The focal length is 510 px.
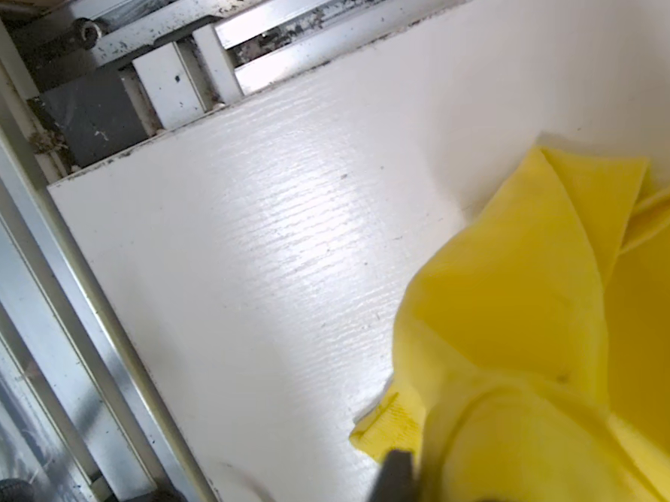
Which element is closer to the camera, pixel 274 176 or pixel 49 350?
pixel 274 176

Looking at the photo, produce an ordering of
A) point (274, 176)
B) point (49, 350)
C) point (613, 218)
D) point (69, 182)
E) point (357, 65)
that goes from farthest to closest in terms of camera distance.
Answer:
point (49, 350), point (69, 182), point (274, 176), point (357, 65), point (613, 218)

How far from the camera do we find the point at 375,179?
0.20 metres

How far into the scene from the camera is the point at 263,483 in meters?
0.27

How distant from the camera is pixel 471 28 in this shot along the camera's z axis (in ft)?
0.58

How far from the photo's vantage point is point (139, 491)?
0.924 feet

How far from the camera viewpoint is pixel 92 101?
0.24m

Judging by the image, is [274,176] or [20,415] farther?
[20,415]

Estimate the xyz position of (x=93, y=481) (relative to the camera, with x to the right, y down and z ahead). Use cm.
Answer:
(-11.0, 10.1, 28.8)

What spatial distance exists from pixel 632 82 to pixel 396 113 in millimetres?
91

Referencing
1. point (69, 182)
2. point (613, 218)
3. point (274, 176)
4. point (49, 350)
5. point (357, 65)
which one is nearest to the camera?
point (613, 218)

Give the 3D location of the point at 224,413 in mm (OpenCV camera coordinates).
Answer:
(-47, 69, 260)

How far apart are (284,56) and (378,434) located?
162 millimetres

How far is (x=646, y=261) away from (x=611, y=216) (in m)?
0.03

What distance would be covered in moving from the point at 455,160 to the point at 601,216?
0.197ft

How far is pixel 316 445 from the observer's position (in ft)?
0.83

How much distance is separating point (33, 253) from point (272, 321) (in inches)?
4.18

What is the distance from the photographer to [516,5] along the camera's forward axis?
169mm

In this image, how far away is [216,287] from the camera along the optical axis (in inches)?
9.41

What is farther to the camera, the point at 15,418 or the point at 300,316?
the point at 15,418

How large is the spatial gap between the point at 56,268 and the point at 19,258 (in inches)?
0.66

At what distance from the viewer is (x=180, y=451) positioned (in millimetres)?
271

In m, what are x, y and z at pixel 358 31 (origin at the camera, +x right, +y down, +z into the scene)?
(0.010, -0.085, 0.203)
